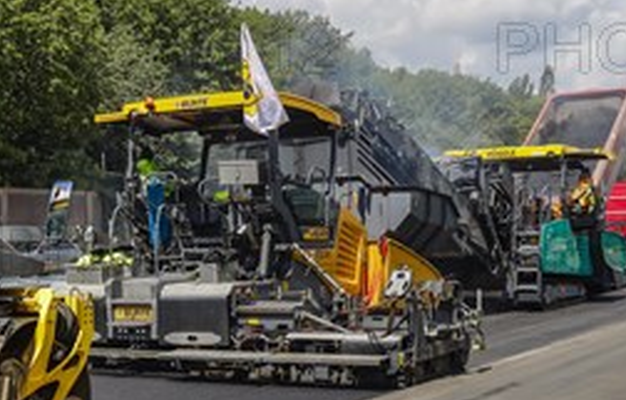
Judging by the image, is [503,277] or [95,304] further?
[503,277]

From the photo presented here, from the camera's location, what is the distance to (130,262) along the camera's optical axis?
36.8 ft

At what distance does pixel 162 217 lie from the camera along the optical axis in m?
11.1

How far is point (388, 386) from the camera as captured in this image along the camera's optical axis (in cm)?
1051

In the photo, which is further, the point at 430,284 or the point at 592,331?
the point at 592,331

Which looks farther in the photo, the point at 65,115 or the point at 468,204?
the point at 65,115

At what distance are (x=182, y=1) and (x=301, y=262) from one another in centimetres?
3596

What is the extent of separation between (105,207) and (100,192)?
0.22m

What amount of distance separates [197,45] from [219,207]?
35140mm

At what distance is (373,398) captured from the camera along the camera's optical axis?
9811mm

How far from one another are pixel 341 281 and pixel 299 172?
1167 mm

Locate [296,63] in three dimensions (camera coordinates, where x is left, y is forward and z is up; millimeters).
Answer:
(726, 47103, 5775)

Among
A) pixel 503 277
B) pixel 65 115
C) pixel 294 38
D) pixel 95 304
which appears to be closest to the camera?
pixel 95 304

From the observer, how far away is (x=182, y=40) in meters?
44.3

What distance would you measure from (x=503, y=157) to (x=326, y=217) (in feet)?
33.6

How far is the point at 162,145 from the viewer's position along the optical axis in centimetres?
1163

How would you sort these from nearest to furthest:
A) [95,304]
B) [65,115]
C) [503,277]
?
[95,304] < [503,277] < [65,115]

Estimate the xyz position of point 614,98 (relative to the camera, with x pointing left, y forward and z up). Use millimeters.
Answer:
(-7015, 26241, 2338)

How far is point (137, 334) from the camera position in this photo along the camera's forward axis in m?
10.8

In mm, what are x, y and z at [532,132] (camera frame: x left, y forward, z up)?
(-5354, 27313, 1609)

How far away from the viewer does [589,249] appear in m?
21.4

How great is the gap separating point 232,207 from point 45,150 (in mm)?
24330

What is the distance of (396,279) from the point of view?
36.0 ft
